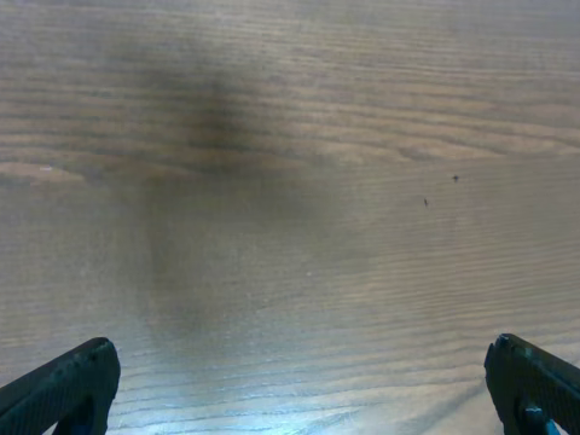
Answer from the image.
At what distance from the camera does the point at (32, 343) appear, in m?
0.244

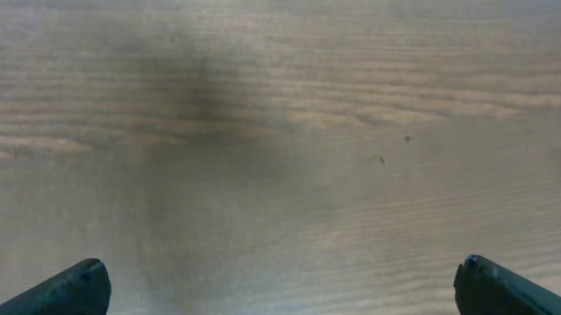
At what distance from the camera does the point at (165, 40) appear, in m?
0.350

